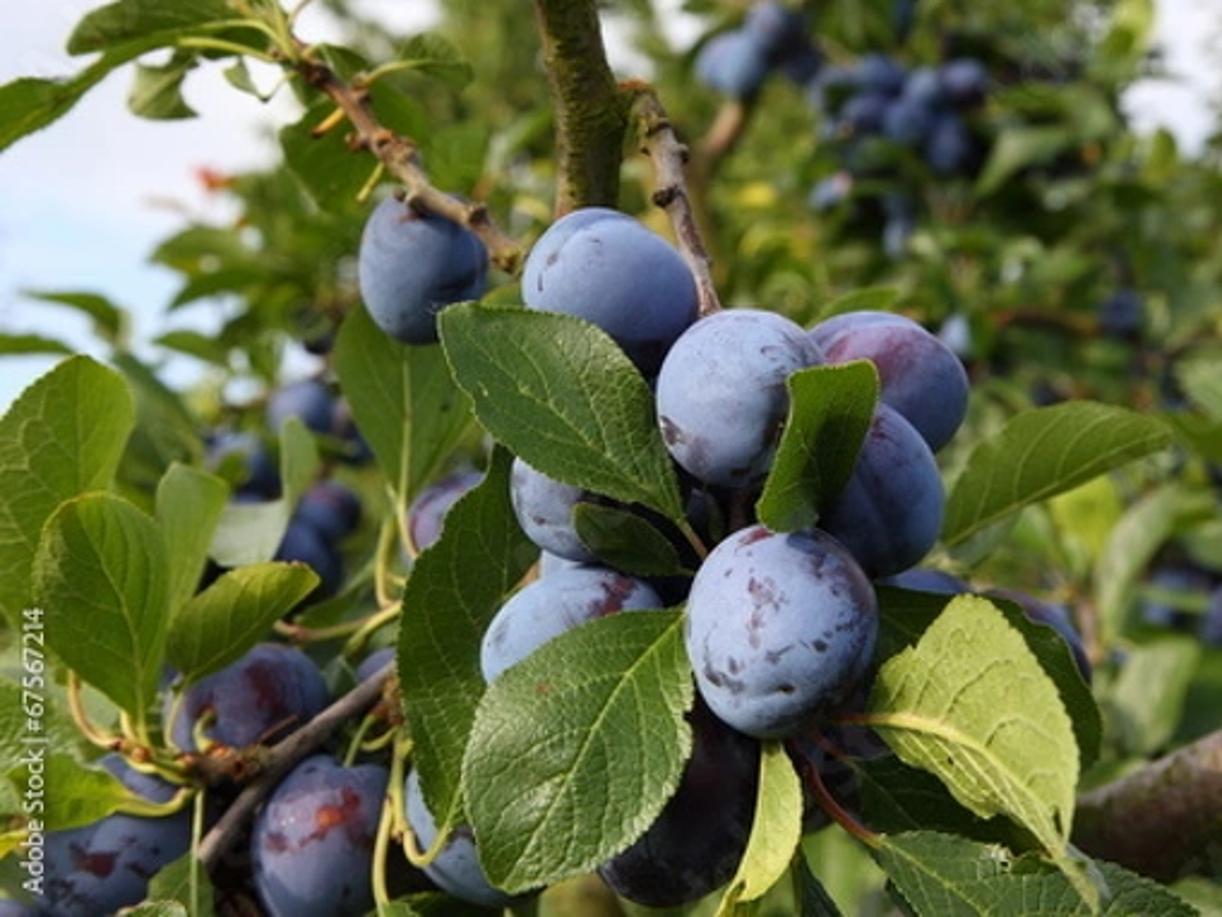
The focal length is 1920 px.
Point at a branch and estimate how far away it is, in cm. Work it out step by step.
Pixel: (673, 190)
Endpoints: (642, 87), (711, 313)
Size in pixels = sqrt((711 - 642)**2 + (313 - 87)**2) = 236 px
Actual size ~ 4.9 cm
Distance = focal length * actual size / size in pixels = 1920 * 4.9 / 236 = 39.9 cm
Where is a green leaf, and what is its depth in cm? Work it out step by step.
Pixel: (454, 627)
Endpoints: (426, 805), (498, 450)
Size in pixels = sqrt((498 - 426)**2 + (805 - 450)**2) = 362 px
Actual size ~ 7.1 cm
Distance = focal length * actual size / size in pixels = 1920 * 7.1 / 362 = 37.7 cm
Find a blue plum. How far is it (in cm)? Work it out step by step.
Pixel: (779, 630)
Endpoints: (755, 735), (803, 531)
Size in pixels = sqrt((803 - 755)**2 + (735 - 531)**2) = 210 px
Actual size ~ 3.7 cm
Distance = focal length * actual size / size in pixels = 1920 * 3.7 / 210 = 33.8 cm
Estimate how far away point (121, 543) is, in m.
0.388
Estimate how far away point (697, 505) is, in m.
0.379
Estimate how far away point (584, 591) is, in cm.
36.7
